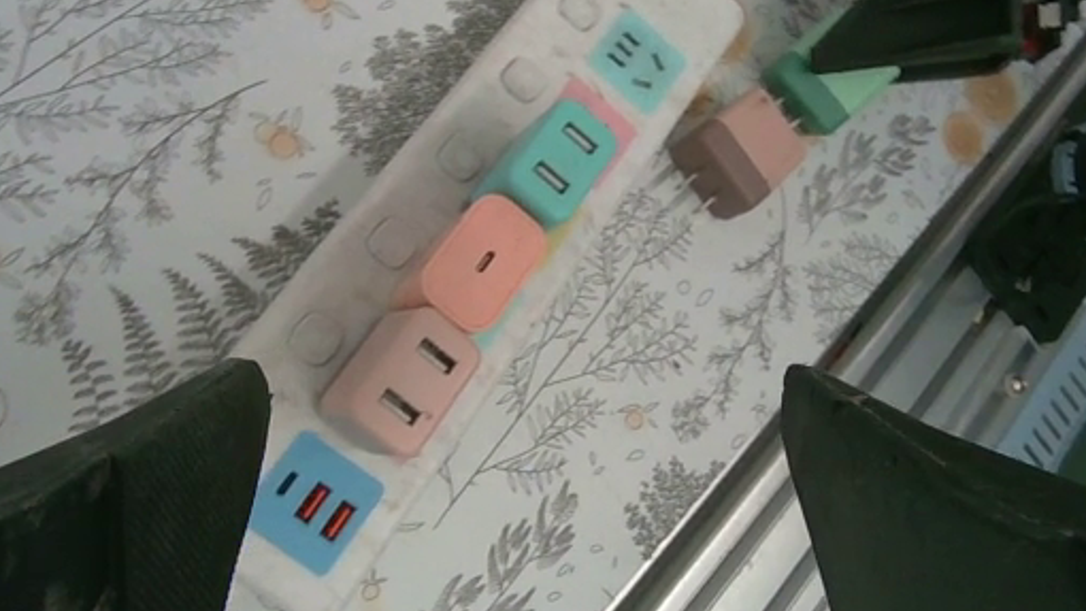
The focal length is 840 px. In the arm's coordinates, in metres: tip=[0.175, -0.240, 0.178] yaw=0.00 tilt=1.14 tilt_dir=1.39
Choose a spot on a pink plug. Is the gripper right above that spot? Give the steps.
Pink plug: pixel (397, 380)
Spot straight below the gripper: (402, 414)
Error right in the image ≈ -0.002 m
Error up in the image ≈ 0.009 m
Image right, in the arm's axes = (cos(yaw), sin(yaw)) = (cos(0.00), sin(0.00)) = (1.000, 0.000)
Image up, in the arm's axes = (-sin(yaw), cos(yaw)) = (0.000, 1.000)
Move = error right · image right + error up · image up = -0.002 · (1.000, 0.000) + 0.009 · (0.000, 1.000) = (-0.002, 0.009) m
New position = tip + move = (0.175, -0.240) + (-0.002, 0.009) = (0.173, -0.231) m
Distance to move = √((-0.002)² + 0.009²) = 0.009 m
Lined up (within 0.02 m)? 0.009 < 0.02, so yes
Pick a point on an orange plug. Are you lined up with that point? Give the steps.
Orange plug: pixel (486, 258)
Spot straight below the gripper: (402, 414)
Error right in the image ≈ 0.025 m
Error up in the image ≈ 0.048 m
Image right, in the arm's axes = (cos(yaw), sin(yaw)) = (cos(0.00), sin(0.00)) = (1.000, 0.000)
Image up, in the arm's axes = (-sin(yaw), cos(yaw)) = (0.000, 1.000)
Move = error right · image right + error up · image up = 0.025 · (1.000, 0.000) + 0.048 · (0.000, 1.000) = (0.025, 0.048) m
New position = tip + move = (0.175, -0.240) + (0.025, 0.048) = (0.200, -0.192) m
Distance to move = √(0.025² + 0.048²) = 0.054 m
Lined up (within 0.02 m)? 0.054 ≥ 0.02, so no
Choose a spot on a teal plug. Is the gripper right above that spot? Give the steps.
Teal plug: pixel (563, 158)
Spot straight below the gripper: (402, 414)
Error right in the image ≈ 0.048 m
Error up in the image ≈ 0.081 m
Image right, in the arm's axes = (cos(yaw), sin(yaw)) = (cos(0.00), sin(0.00)) = (1.000, 0.000)
Image up, in the arm's axes = (-sin(yaw), cos(yaw)) = (0.000, 1.000)
Move = error right · image right + error up · image up = 0.048 · (1.000, 0.000) + 0.081 · (0.000, 1.000) = (0.048, 0.081) m
New position = tip + move = (0.175, -0.240) + (0.048, 0.081) = (0.223, -0.159) m
Distance to move = √(0.048² + 0.081²) = 0.094 m
Lined up (within 0.02 m)? 0.094 ≥ 0.02, so no
